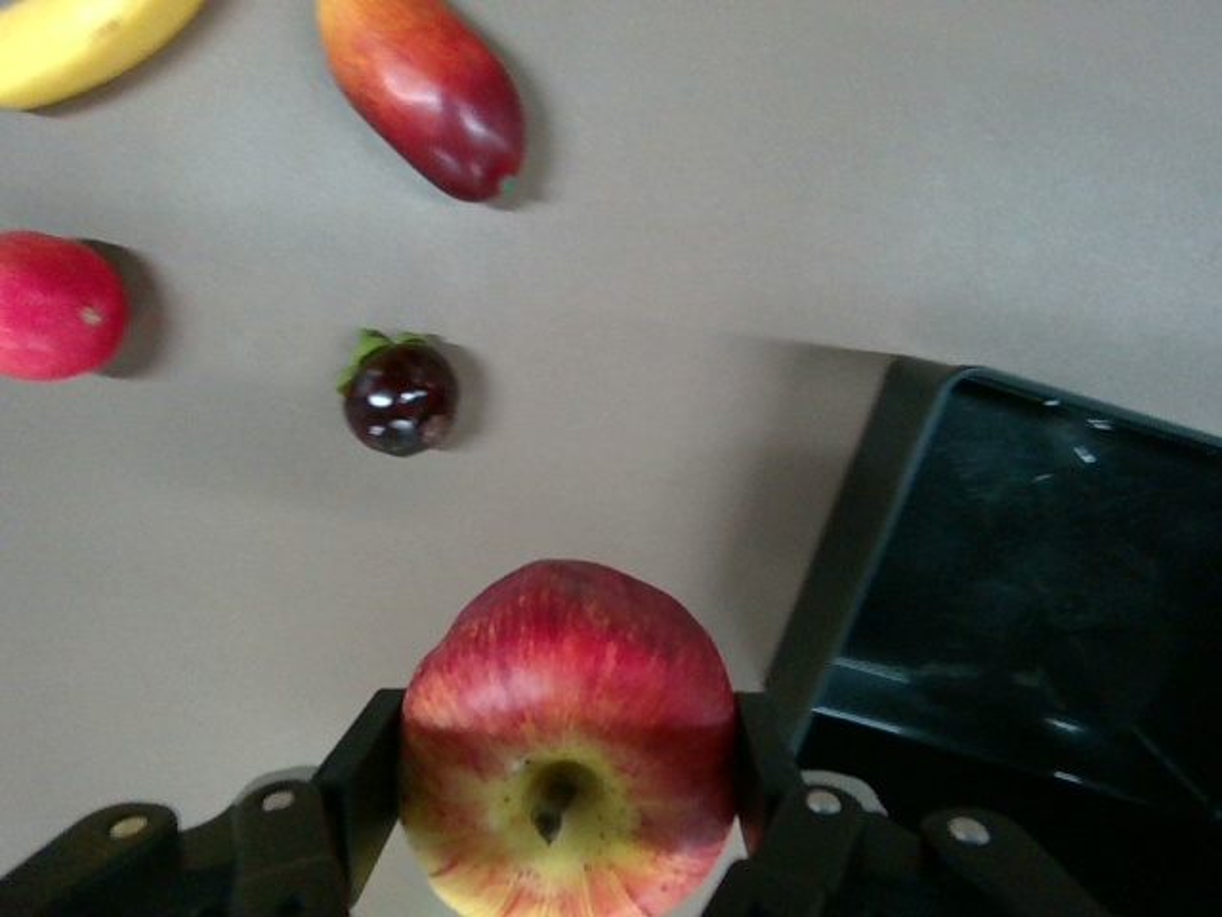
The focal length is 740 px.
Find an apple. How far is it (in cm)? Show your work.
Position in the image: (568, 742)
Endpoints: (401, 738), (734, 738)
Apparent size = 734 - 401 = 333 px
True size ~ 6.1 cm
Depth = focal length * true size / apparent size = 740 * 6.1 / 333 = 13.6 cm
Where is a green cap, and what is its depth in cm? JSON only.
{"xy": [369, 346], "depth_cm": 39.9}
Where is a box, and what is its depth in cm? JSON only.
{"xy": [955, 554], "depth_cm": 42.5}
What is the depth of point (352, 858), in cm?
12.0
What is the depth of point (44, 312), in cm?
36.1
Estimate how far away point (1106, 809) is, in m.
0.452
